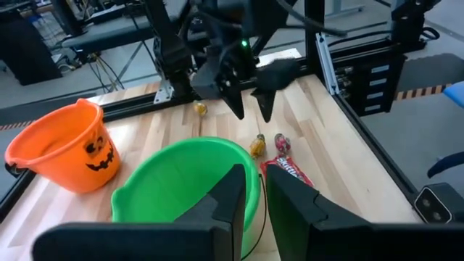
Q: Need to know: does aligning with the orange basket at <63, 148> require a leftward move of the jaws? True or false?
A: true
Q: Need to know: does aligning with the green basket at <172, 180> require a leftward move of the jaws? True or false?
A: true
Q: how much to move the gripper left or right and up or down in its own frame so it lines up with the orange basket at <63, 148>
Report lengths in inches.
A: 11.2 inches left, 3.8 inches down
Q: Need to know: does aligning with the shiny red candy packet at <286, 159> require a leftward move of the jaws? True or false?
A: false
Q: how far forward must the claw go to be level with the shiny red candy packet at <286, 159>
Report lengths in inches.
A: 10.9 inches
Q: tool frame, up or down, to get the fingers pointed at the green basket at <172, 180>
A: down
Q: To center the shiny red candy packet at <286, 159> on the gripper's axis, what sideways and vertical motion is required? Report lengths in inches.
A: 3.1 inches right, 5.1 inches down
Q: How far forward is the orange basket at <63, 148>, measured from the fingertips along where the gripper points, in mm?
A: 245 millimetres
